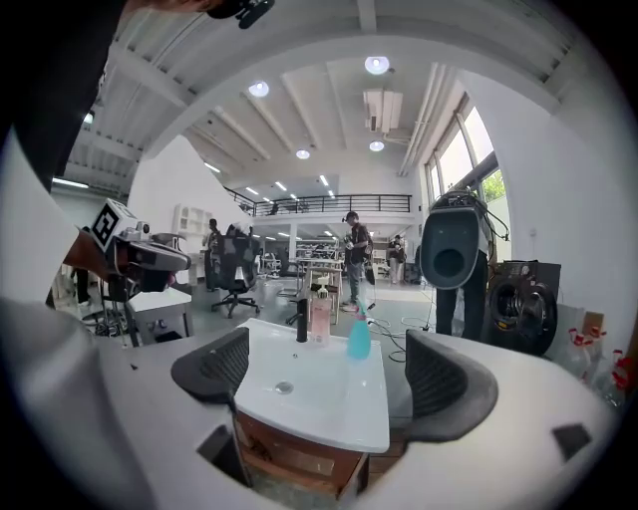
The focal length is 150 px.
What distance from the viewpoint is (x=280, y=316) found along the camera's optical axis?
6.672ft

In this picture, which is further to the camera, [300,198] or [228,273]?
[300,198]

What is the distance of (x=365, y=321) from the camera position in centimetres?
49.8

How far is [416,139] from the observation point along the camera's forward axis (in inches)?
158.15

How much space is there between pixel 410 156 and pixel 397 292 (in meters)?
5.319

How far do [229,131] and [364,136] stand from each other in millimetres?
6245

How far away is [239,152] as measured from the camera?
6.826m

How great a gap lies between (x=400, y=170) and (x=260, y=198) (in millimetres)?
7838

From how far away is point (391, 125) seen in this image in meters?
4.076

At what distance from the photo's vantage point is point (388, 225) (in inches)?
265.62

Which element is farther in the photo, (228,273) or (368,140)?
(368,140)

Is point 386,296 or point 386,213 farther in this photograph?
point 386,213

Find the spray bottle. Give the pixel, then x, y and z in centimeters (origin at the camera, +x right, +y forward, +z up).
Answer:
(359, 340), at (12.8, 48.3, -29.3)

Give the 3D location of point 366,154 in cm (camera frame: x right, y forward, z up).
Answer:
(216.6, 656.7, 504.5)

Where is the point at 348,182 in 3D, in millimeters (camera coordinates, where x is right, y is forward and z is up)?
(1254, 6923, 3593)

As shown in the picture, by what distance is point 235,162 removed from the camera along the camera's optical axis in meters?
7.502

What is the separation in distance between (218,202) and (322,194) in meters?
5.282

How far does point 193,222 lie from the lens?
10.788ft

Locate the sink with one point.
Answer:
[329, 409]
